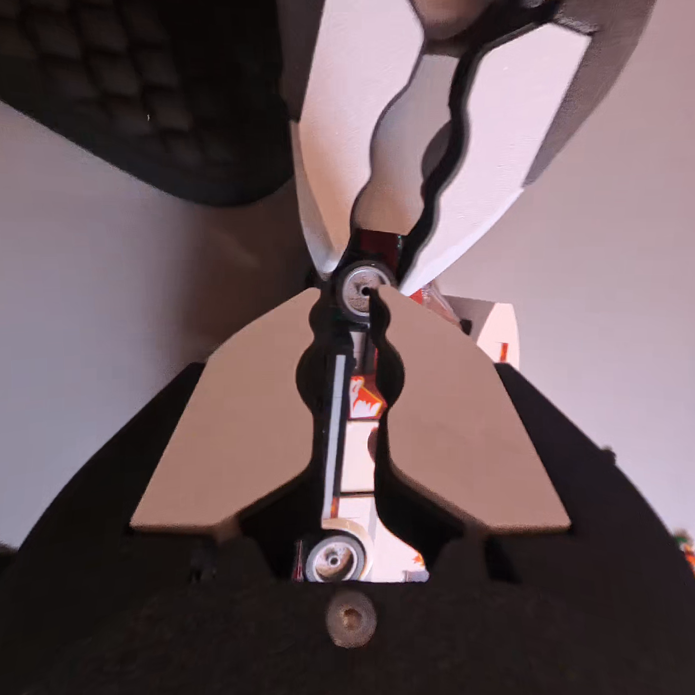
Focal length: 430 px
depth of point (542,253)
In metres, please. 0.244
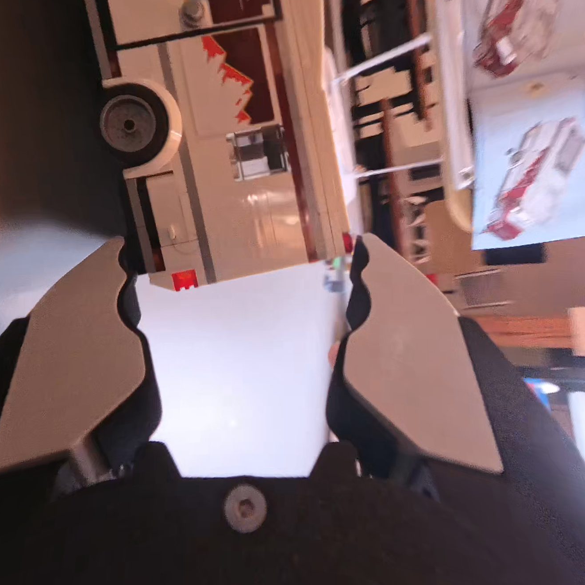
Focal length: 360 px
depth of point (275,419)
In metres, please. 0.293
